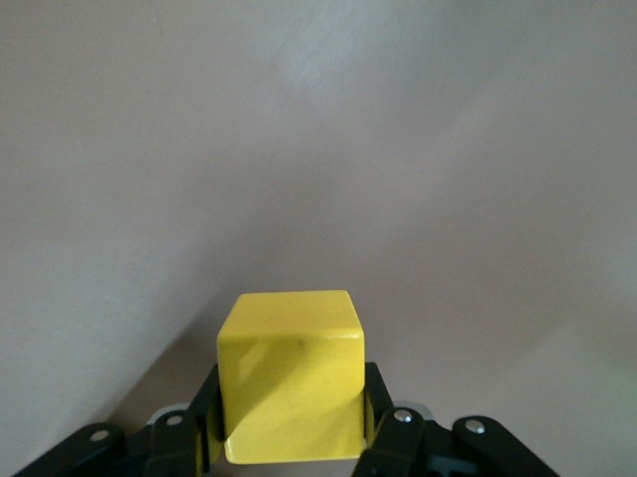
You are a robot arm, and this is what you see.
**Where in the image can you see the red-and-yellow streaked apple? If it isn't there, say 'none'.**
none

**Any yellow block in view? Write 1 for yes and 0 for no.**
1

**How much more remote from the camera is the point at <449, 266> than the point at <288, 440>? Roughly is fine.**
28 cm

